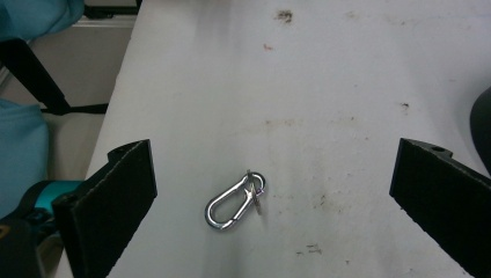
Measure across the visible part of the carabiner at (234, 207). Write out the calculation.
Physical size ≈ 4.5 cm
Opposite edges: (211, 225), (264, 184)
Size in the image = √((264 − 211)² + (225 − 184)²) = 67 px
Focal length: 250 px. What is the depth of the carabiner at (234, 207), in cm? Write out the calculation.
Depth = focal length × physical size / size in the image = 250 × 4.5 / 67 = 16.8 cm
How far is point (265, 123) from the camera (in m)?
0.208
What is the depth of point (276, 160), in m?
0.191
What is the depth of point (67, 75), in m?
1.109
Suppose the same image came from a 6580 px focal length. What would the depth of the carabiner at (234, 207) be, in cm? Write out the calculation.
Depth = focal length × physical size / size in the image = 6580 × 4.5 / 67 = 441.9 cm
